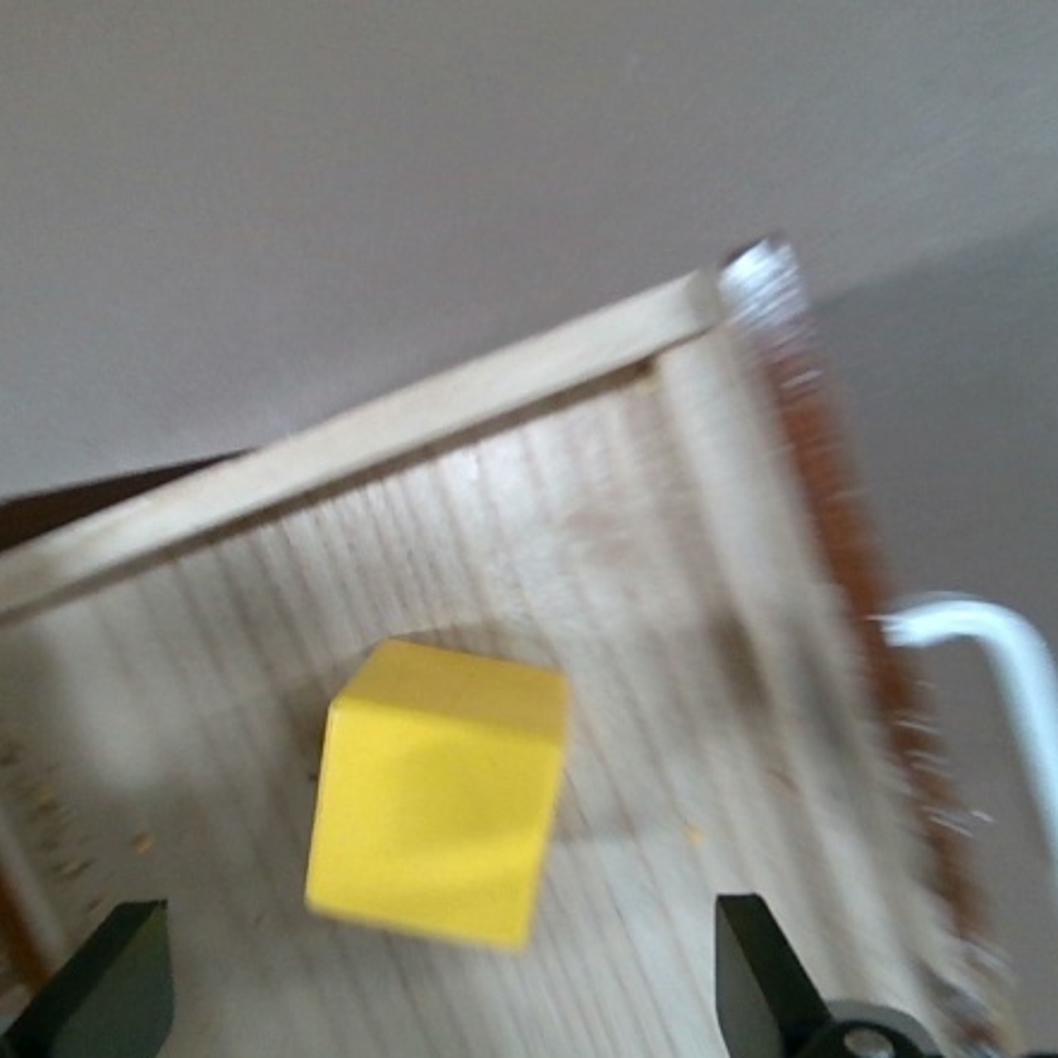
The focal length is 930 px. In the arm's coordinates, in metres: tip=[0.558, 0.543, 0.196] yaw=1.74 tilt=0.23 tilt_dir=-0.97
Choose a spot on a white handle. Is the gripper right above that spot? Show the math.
White handle: at (1018, 657)
Going straight down, the gripper lands at: (487, 825)
Error right in the picture ~ 0.155 m
Error up in the picture ~ -0.004 m
Picture right, in the arm's axes = (cos(yaw), sin(yaw)) = (cos(1.74), sin(1.74)) = (-0.168, 0.986)
Picture up, in the arm's axes = (-sin(yaw), cos(yaw)) = (-0.986, -0.168)
Move = error right * picture right + error up * picture up = 0.155 * (-0.168, 0.986) + (-0.004) * (-0.986, -0.168) = (-0.022, 0.154) m
New position = tip + move = (0.558, 0.543) + (-0.022, 0.154) = (0.536, 0.697) m
Distance to move = sqrt((-0.022)**2 + 0.154**2) = 0.156 m
Lined up (within 0.02 m)? 0.156 >= 0.02, so no
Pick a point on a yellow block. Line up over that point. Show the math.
Yellow block: at (444, 740)
Going straight down, the gripper lands at: (487, 825)
Error right in the picture ~ -0.008 m
Error up in the picture ~ 0.020 m
Picture right, in the arm's axes = (cos(yaw), sin(yaw)) = (cos(1.74), sin(1.74)) = (-0.168, 0.986)
Picture up, in the arm's axes = (-sin(yaw), cos(yaw)) = (-0.986, -0.168)
Move = error right * picture right + error up * picture up = -0.008 * (-0.168, 0.986) + 0.020 * (-0.986, -0.168) = (-0.018, -0.011) m
New position = tip + move = (0.558, 0.543) + (-0.018, -0.011) = (0.540, 0.532) m
Distance to move = sqrt((-0.018)**2 + (-0.011)**2) = 0.021 m
Lined up before the move (within 0.02 m)? 0.021 >= 0.02, so no
